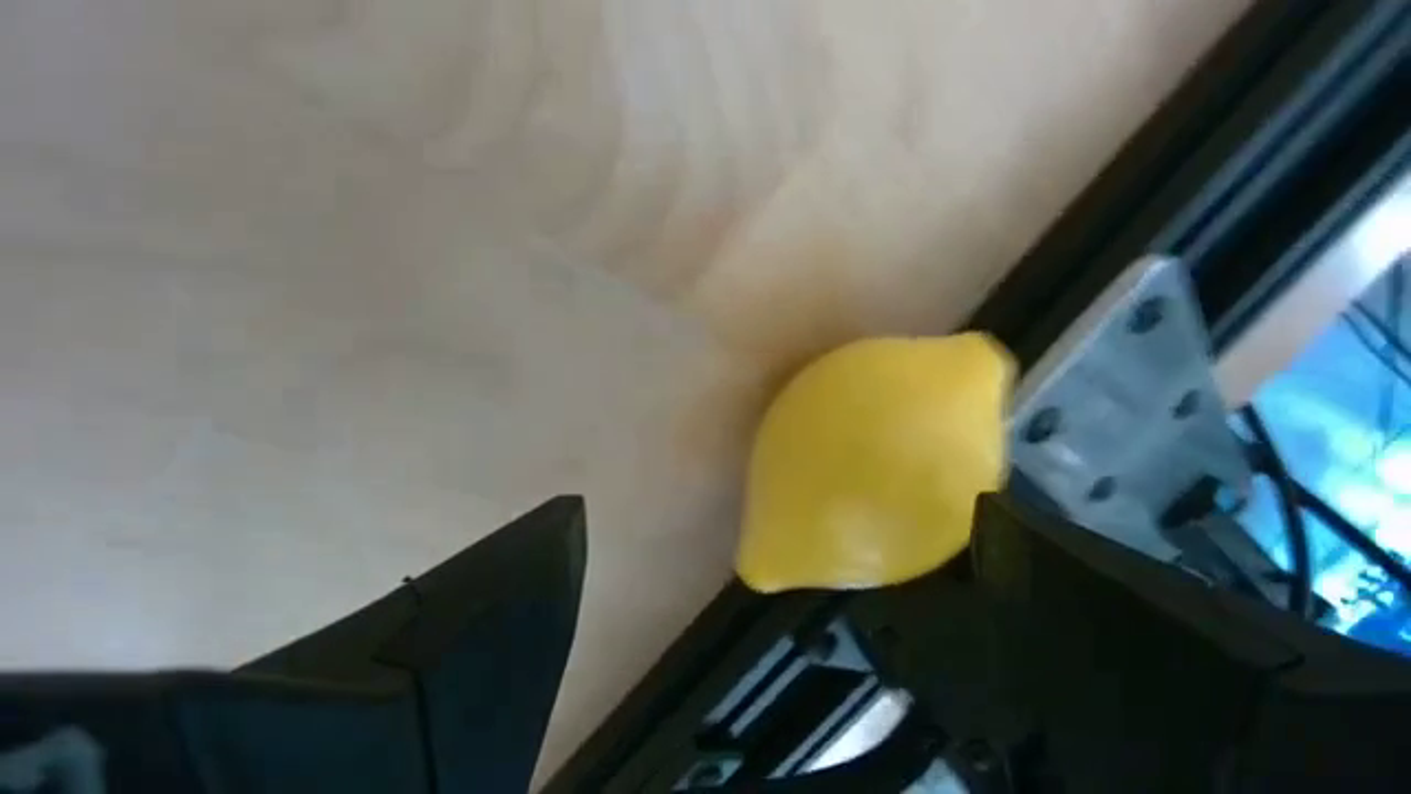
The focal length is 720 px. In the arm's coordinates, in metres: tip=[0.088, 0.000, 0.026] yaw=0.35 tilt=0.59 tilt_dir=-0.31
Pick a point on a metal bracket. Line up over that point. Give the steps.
Metal bracket: pixel (1118, 431)
Spot straight below the gripper: (671, 385)
Offset right in the picture ≈ 0.105 m
Offset up in the picture ≈ -0.033 m
Picture right, in the arm's axes = (cos(yaw), sin(yaw)) = (cos(0.35), sin(0.35)) = (0.939, 0.343)
Picture up, in the arm's axes = (-sin(yaw), cos(yaw)) = (-0.343, 0.939)
Move = offset right * picture right + offset up * picture up = 0.105 * (0.939, 0.343) + (-0.033) * (-0.343, 0.939) = (0.110, 0.005) m
Target = tip + move = (0.088, 0.000) + (0.110, 0.005) = (0.198, 0.005) m
Distance to move = sqrt(0.110^2 + 0.005^2) = 0.110 m
Lined up already (within 0.02 m)? 0.110 >= 0.02, so no
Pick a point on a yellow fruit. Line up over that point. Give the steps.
Yellow fruit: pixel (878, 442)
Spot straight below the gripper: (671, 385)
Offset right in the picture ≈ 0.027 m
Offset up in the picture ≈ -0.002 m
Picture right, in the arm's axes = (cos(yaw), sin(yaw)) = (cos(0.35), sin(0.35)) = (0.939, 0.343)
Picture up, in the arm's axes = (-sin(yaw), cos(yaw)) = (-0.343, 0.939)
Move = offset right * picture right + offset up * picture up = 0.027 * (0.939, 0.343) + (-0.002) * (-0.343, 0.939) = (0.026, 0.007) m
Target = tip + move = (0.088, 0.000) + (0.026, 0.007) = (0.114, 0.007) m
Distance to move = sqrt(0.026^2 + 0.007^2) = 0.027 m
Lined up already (within 0.02 m)? 0.027 >= 0.02, so no
